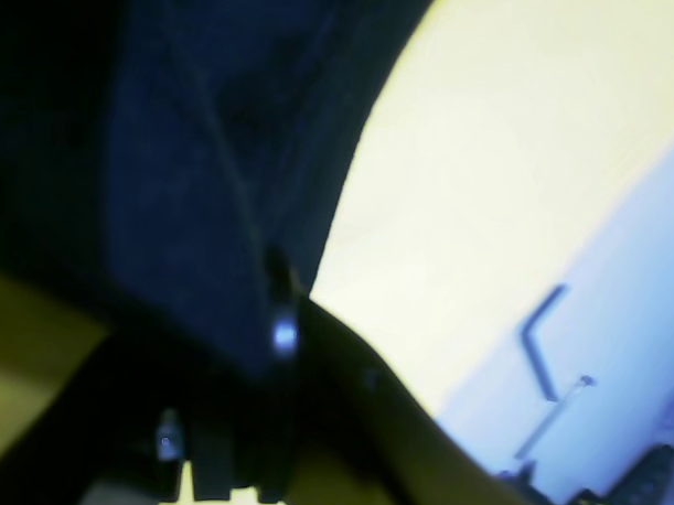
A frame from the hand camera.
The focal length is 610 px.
Question: Is distance camera to pixel (600, 438) smaller than 30 in?
Answer: yes

Question: What's the range from the camera to pixel (659, 264)? Use inches.
Answer: ~13.8 in

Question: What's the distance from my viewpoint to pixel (670, 133)? Use inches.
Answer: ~10.3 in

Question: How far off is pixel (471, 344) from whoever took this picture? Use inches.
Answer: ~9.4 in

Question: What's the depth of pixel (457, 224) in this frame? Use inches.
Answer: ~7.5 in

Question: Length of the straight line joining pixel (457, 224) and pixel (562, 113)? Use inches.
Answer: ~1.8 in

Question: What's the depth of pixel (562, 113) in this frame? Use inches.
Answer: ~7.8 in

